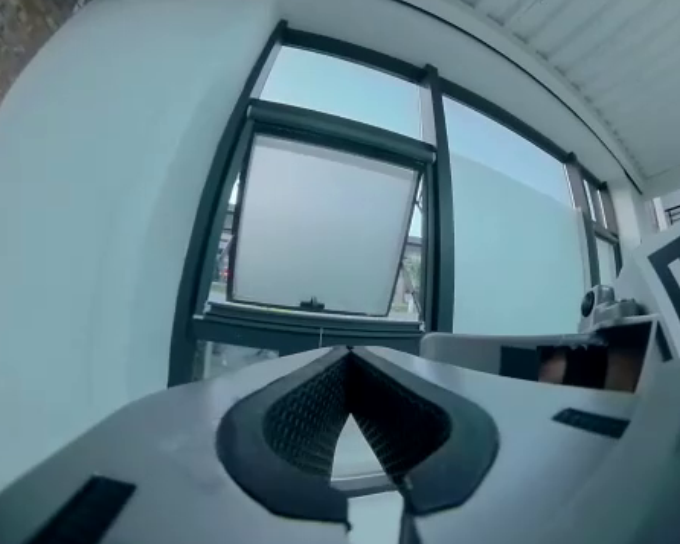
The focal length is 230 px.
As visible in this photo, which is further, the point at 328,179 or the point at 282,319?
the point at 328,179

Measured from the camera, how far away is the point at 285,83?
2.915ft

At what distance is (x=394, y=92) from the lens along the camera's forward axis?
1022 mm

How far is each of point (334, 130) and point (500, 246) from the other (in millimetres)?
1007

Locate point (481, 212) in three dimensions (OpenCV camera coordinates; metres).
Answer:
(0.722, -0.286, 1.034)

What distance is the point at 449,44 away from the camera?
2.717 ft

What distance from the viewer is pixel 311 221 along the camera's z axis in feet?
3.32

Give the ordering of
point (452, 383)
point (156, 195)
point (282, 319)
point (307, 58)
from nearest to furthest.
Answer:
1. point (452, 383)
2. point (156, 195)
3. point (282, 319)
4. point (307, 58)

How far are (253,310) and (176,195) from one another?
0.42 meters

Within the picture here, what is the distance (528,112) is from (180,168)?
6.927 ft

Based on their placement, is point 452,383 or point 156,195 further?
point 156,195

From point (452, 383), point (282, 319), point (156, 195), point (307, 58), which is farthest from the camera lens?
point (307, 58)

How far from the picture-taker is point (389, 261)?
44.82 inches

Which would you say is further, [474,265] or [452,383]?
[474,265]

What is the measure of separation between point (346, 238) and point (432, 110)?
2.608 feet

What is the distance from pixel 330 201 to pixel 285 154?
28.9 centimetres

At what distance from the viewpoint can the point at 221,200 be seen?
2.322 feet

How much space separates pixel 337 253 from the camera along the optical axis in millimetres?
1079

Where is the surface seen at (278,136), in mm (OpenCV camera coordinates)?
(-261, -554, 830)

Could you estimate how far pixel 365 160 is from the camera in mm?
971

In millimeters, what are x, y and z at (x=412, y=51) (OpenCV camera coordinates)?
(419, -1251, 919)

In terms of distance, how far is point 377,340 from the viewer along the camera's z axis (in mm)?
807

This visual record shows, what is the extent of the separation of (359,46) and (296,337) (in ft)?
5.03
